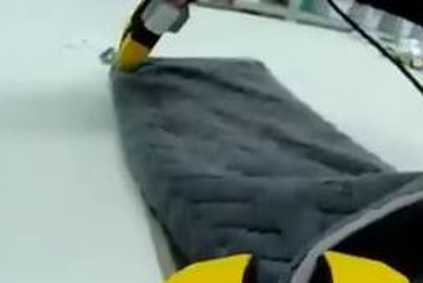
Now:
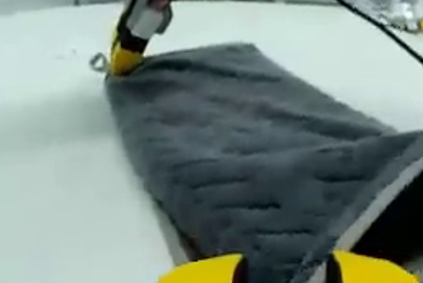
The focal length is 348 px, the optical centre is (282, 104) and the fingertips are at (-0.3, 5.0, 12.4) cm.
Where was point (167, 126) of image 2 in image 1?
[170, 134]
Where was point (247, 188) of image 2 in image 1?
[248, 210]
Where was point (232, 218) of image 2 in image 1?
[230, 239]
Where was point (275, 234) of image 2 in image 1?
[272, 260]
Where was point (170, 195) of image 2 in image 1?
[168, 207]
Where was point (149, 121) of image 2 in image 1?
[152, 126]
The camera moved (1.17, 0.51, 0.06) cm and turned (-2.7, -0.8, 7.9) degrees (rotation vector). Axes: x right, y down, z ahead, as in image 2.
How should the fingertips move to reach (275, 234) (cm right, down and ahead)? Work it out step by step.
Match in image 1: (272, 260)
Lens distortion: too large to triangulate
Depth ≈ 14.4 cm
Right of the camera ≈ -0.3 cm
Down from the camera ≈ 5.7 cm
Offset = (right, down, depth) − fingertips = (-0.3, 5.7, 14.4) − (-0.3, 5.0, 12.4) = (0.0, 0.7, 2.0) cm
Between the fingers? no
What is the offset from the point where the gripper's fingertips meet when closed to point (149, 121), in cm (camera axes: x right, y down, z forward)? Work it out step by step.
Match in image 1: (152, 126)
Lens distortion: too large to triangulate
Depth ≈ 24.6 cm
Right of the camera ≈ -9.9 cm
Down from the camera ≈ 1.3 cm
Offset = (right, down, depth) − fingertips = (-9.9, 1.3, 24.6) − (-0.3, 5.0, 12.4) = (-9.6, -3.7, 12.2) cm
Between the fingers? no
